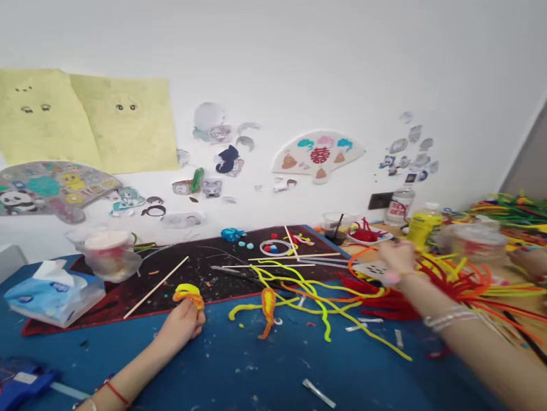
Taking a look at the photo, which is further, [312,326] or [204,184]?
[204,184]

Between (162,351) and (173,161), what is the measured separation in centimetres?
52.4

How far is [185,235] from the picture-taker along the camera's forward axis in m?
0.678

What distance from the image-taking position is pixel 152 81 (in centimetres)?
45.8

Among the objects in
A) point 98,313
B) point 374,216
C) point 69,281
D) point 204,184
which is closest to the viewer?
point 69,281

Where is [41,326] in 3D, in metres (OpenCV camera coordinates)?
(-0.416, 0.292, 0.328)

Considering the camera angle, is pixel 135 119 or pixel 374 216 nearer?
pixel 135 119

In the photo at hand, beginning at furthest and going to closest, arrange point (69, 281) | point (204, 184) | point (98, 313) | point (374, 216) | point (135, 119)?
point (374, 216)
point (204, 184)
point (135, 119)
point (98, 313)
point (69, 281)

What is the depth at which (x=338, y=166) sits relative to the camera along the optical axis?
2.654ft

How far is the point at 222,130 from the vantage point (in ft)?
1.908

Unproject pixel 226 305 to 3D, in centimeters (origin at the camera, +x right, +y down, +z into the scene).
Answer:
(-9.7, 26.0, 43.5)

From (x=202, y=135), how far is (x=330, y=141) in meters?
0.412

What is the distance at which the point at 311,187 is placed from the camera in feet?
2.643

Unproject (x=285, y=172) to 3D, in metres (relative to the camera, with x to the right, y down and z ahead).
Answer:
(0.032, -0.146, 0.727)

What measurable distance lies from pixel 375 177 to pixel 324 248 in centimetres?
43.8

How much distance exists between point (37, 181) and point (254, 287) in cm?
63.9

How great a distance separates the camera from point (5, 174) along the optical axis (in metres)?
0.401

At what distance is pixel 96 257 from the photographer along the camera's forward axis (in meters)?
0.410

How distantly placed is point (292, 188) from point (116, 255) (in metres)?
0.572

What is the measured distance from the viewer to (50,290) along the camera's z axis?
33.5cm

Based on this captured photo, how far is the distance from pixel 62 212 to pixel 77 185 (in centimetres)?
11.9

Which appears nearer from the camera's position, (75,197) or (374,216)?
(75,197)

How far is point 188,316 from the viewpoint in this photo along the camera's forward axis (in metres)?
0.337
